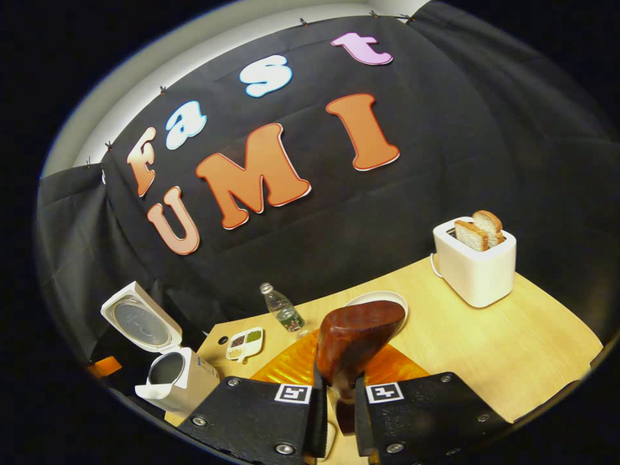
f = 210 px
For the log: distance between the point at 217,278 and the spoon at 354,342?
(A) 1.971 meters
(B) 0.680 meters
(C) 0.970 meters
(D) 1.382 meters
C

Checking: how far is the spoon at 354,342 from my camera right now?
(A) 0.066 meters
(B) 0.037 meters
A

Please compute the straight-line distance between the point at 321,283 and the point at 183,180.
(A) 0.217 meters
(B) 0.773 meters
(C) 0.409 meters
B

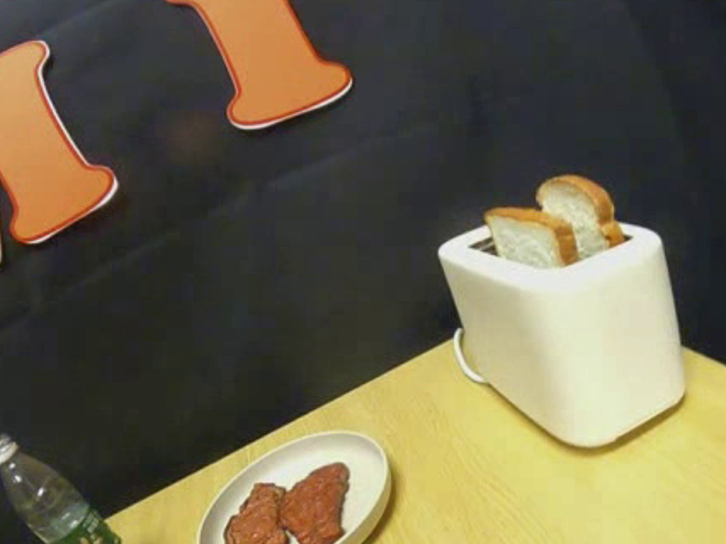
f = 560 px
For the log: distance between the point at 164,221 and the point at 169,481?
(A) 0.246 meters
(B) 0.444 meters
B

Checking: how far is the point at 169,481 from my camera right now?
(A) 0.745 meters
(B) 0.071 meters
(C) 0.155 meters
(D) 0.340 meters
A

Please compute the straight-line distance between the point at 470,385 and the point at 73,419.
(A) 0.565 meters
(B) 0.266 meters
A

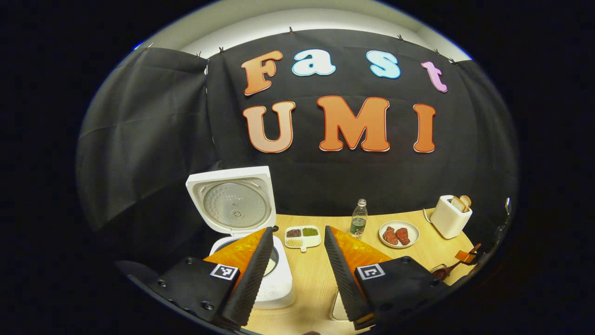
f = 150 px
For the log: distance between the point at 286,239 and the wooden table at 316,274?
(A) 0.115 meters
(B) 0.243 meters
B

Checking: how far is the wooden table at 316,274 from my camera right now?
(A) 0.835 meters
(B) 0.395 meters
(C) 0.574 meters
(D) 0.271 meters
B

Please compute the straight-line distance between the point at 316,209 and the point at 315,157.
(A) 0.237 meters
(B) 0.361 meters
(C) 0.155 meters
B

